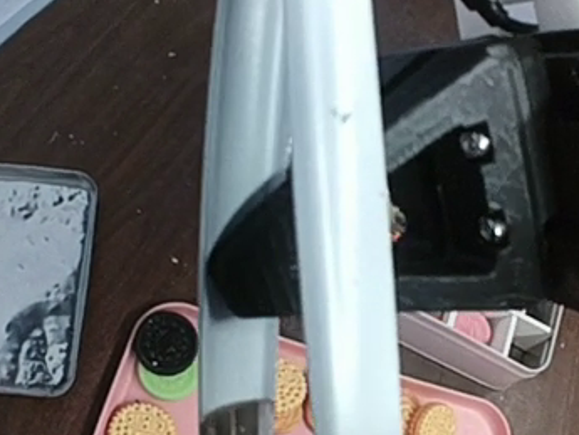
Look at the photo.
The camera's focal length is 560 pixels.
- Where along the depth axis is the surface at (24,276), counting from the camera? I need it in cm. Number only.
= 41.1
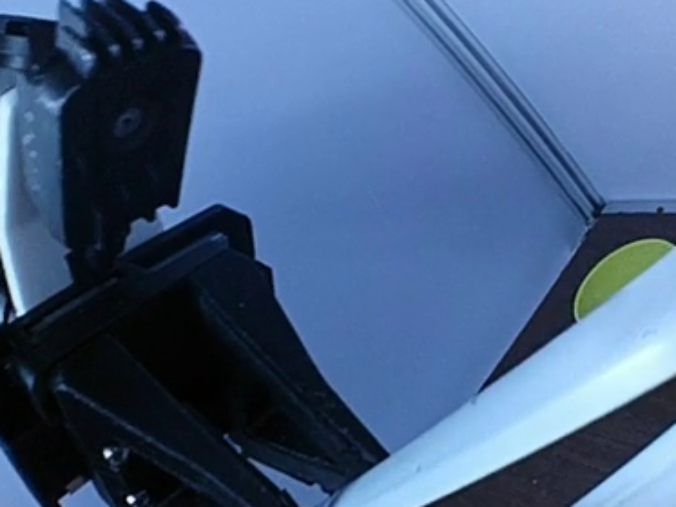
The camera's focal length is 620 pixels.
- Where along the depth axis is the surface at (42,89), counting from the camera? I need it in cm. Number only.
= 10.4
